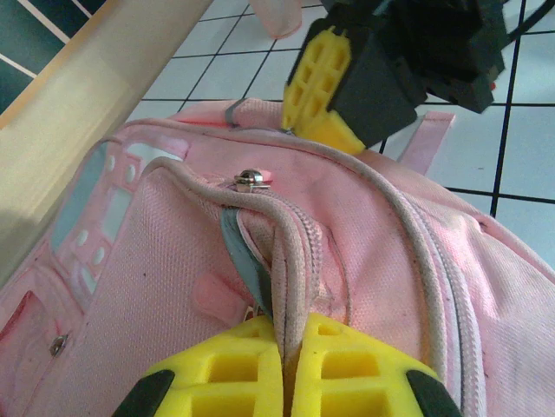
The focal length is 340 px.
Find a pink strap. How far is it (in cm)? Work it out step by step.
Position in the image: (421, 151)
Opposite edges: (415, 132), (438, 145)
Size in the image = sqrt((438 - 415)^2 + (145 - 132)^2) = 26 px
Real size: about 2.5 cm
Depth = focal length * real size / size in the image = 340 * 2.5 / 26 = 32.7 cm
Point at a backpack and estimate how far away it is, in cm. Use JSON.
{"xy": [172, 232], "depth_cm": 14.7}
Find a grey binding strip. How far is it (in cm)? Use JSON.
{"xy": [253, 273], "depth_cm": 10.0}
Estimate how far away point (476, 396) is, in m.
0.092
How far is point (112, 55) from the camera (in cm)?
53.3
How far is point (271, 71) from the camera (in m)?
0.466
